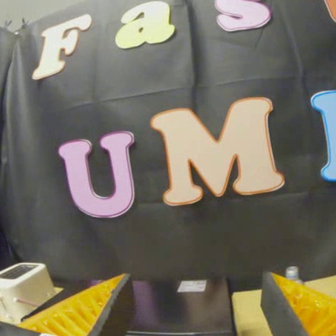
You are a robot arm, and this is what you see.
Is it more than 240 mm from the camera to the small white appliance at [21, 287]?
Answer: Yes
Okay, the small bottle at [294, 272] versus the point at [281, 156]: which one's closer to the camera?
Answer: small bottle at [294, 272]
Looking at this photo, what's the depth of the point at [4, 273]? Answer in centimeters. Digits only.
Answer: 65.7
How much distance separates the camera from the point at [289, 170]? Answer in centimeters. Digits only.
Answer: 70.6
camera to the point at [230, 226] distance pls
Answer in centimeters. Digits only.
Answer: 74.9
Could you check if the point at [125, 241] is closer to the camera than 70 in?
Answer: Yes
